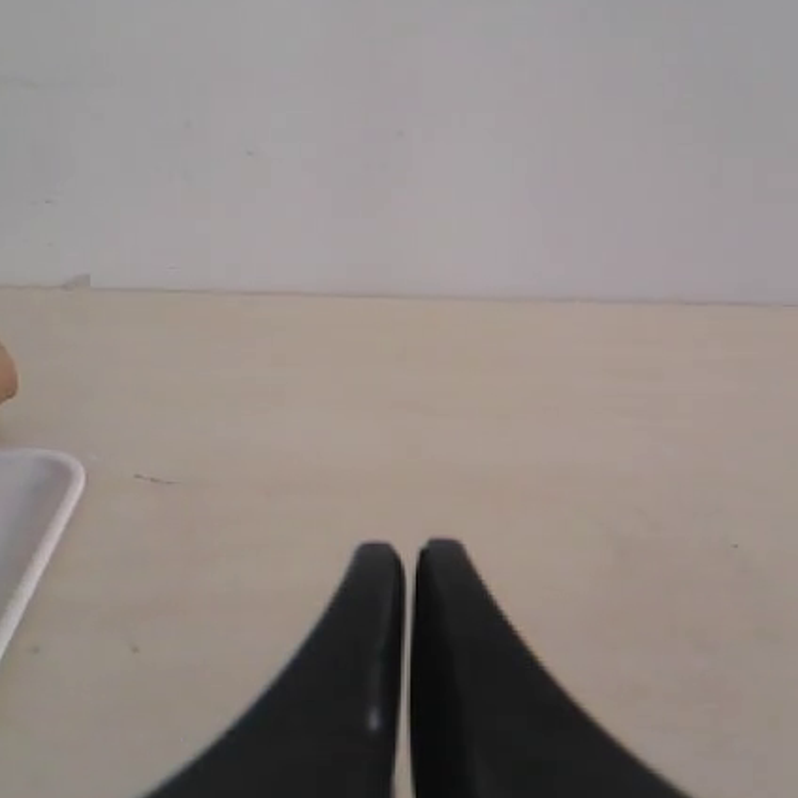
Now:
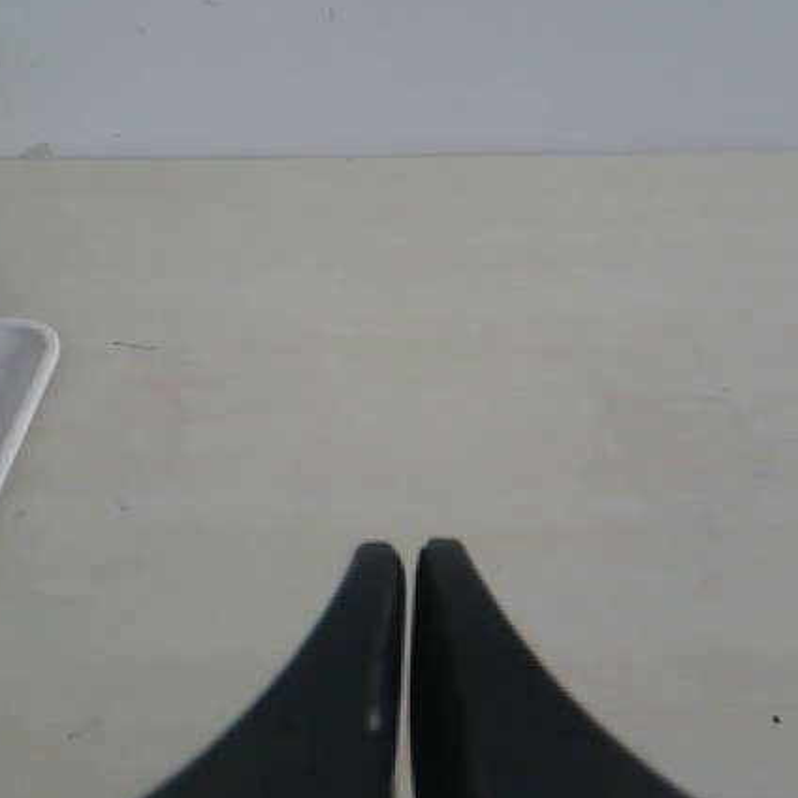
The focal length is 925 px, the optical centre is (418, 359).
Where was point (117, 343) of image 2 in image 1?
[140, 476]
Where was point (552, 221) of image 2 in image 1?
[564, 369]
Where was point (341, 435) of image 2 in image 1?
hidden
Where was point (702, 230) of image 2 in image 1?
[710, 385]
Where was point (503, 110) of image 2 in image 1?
[520, 261]
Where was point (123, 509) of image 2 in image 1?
[135, 647]
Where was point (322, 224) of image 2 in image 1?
[343, 364]
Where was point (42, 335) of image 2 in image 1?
[68, 467]
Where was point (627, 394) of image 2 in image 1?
[635, 549]
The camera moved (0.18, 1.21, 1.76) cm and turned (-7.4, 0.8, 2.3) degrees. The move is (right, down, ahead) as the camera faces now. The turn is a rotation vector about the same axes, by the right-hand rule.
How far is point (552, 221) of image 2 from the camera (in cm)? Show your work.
In image 1: (564, 369)
Lens distortion: small
Without the rotation = (564, 369) rotated by (7.4, -0.8, -2.3) degrees = (550, 243)
Parallax in y = 243 − 221 = 22 px
Pixels from centre = 243 − 359 = -116 px
Depth = (focal length × move down − pixels from centre × move ahead) ÷ parallax = (925 × 1.21 − (-116) × 1.76) ÷ 22 = (1119.25 − (-204.16)) ÷ 22 = 1323.41 ÷ 22 = 60.2 cm
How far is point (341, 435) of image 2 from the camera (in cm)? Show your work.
In image 1: hidden, so can't triangulate
Estimated depth ≈ 41.8 cm
